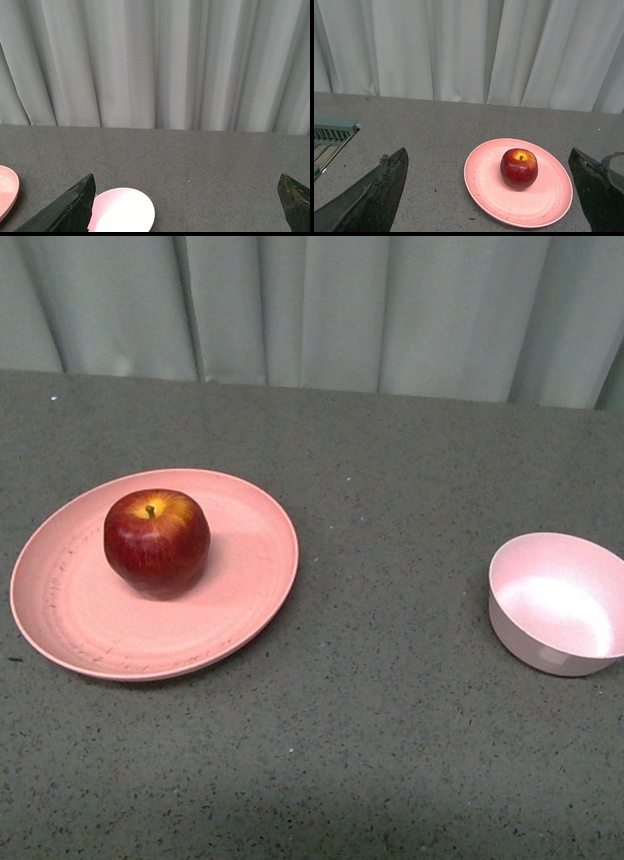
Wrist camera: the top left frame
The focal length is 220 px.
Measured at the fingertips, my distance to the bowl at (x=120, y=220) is 36.0 cm.
